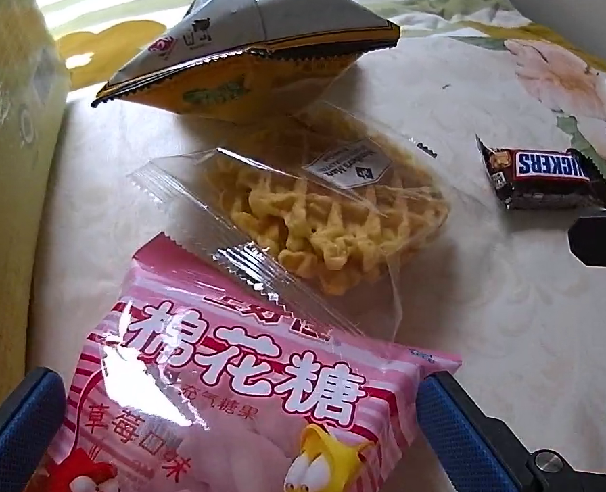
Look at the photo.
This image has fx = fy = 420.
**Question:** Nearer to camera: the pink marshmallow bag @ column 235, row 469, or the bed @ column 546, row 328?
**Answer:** The pink marshmallow bag

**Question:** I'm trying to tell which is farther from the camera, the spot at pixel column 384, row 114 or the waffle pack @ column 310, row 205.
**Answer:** The spot at pixel column 384, row 114

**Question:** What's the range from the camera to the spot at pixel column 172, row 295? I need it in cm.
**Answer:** 10.7 centimeters

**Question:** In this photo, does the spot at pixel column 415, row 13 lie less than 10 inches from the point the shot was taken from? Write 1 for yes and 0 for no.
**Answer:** 0

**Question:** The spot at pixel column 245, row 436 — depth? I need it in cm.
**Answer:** 8.1 centimeters

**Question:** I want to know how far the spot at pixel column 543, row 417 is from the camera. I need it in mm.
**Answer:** 127 millimeters

